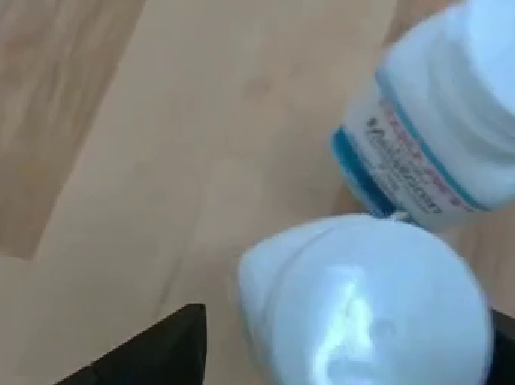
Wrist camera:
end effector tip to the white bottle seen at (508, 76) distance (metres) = 0.064
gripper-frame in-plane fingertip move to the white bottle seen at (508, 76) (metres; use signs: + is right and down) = (0.035, -0.053)
